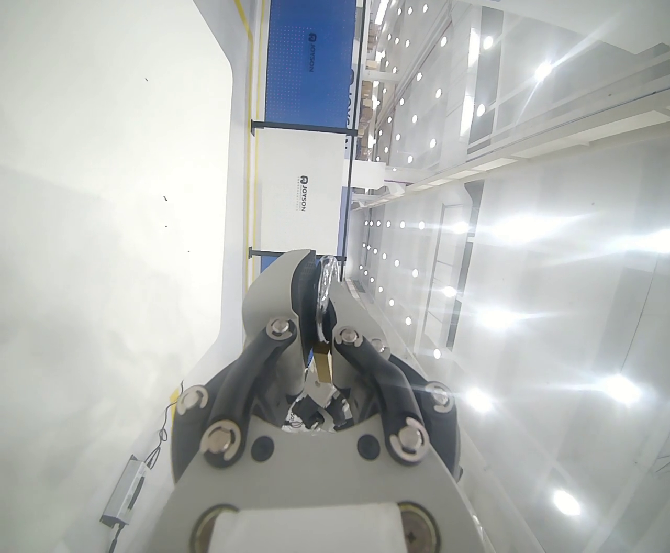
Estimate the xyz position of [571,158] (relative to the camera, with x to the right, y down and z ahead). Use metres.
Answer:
(3.880, -1.864, 3.647)

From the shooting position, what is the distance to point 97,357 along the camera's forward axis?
24.3cm

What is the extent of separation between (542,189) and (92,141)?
5664 millimetres

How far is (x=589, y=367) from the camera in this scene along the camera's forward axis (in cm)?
319.1

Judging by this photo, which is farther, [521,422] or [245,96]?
[521,422]

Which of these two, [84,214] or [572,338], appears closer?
[84,214]

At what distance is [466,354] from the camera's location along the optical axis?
530.8cm

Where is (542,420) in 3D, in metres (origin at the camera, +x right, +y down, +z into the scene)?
(3.434, 2.270, 3.709)

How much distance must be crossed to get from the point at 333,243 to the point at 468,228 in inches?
159.13

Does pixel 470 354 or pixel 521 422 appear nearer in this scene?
pixel 521 422

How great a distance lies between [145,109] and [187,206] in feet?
0.487

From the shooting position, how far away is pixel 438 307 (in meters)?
6.269

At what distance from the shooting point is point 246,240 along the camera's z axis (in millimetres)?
2998

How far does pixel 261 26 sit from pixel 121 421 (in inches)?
136.68

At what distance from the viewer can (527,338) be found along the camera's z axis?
13.481 feet

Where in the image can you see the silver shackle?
[325,281]

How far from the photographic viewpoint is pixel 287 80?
255.2 cm

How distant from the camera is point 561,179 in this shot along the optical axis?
148.64 inches
